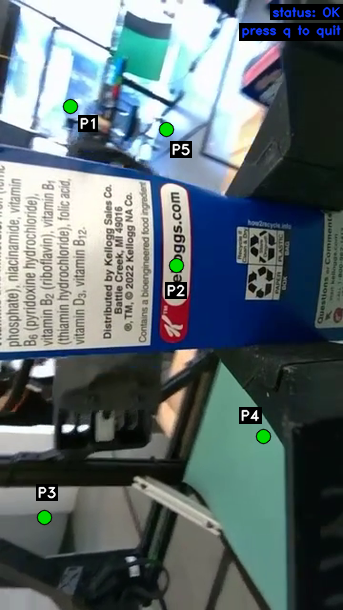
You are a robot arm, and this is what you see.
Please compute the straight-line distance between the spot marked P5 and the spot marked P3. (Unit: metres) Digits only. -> 5.03
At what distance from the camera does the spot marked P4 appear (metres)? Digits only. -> 0.42
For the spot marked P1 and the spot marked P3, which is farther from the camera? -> spot marked P3
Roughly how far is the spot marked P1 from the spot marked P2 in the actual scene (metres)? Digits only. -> 4.04
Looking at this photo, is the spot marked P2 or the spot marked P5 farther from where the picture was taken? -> spot marked P5
